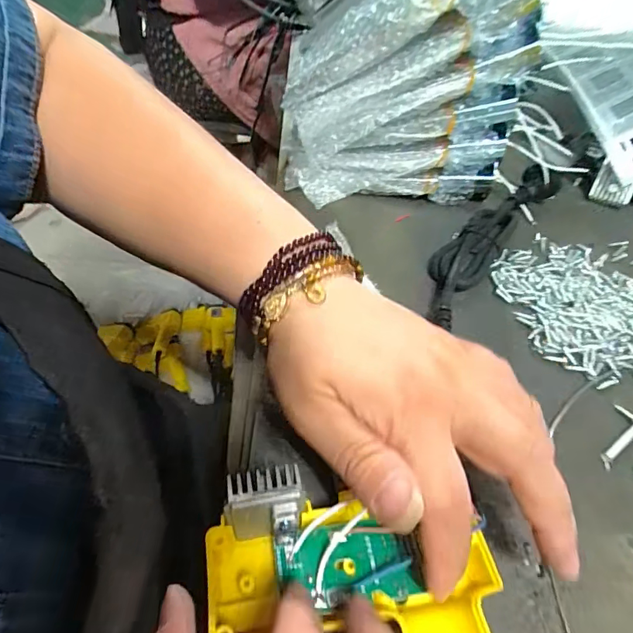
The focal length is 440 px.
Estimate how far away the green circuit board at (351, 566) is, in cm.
18.9
